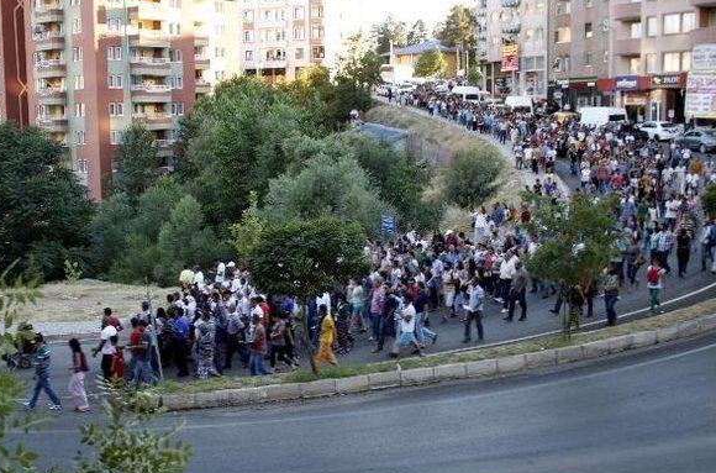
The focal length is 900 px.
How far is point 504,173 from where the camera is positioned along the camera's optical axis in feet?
152

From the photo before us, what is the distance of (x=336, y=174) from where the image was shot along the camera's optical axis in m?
38.3

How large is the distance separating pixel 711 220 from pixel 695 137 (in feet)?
88.9

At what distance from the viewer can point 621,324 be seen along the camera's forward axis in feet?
65.6

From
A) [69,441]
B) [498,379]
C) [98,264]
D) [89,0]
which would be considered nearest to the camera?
[69,441]

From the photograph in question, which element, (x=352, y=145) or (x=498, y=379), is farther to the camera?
(x=352, y=145)

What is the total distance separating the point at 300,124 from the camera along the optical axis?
176 feet

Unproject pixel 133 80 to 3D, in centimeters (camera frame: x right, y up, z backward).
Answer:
(-1818, 1262, -7262)

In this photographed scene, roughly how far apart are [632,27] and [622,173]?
3863 cm

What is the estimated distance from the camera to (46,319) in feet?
86.7

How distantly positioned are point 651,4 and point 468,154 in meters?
30.8

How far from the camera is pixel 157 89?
74184 millimetres

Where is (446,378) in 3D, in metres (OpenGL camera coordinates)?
(1.65, -2.65, -16.71)

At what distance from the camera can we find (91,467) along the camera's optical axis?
5.58 m

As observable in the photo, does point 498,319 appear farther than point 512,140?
No

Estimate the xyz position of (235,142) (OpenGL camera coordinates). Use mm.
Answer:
(-6985, 5335, -50904)

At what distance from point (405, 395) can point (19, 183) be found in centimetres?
3604

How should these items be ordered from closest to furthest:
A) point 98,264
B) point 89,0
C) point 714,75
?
point 714,75, point 98,264, point 89,0

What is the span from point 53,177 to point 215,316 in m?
32.1

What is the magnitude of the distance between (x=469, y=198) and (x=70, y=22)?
4382cm

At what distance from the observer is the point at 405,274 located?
23188 millimetres

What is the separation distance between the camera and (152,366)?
19.3 m

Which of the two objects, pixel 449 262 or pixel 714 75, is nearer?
pixel 449 262
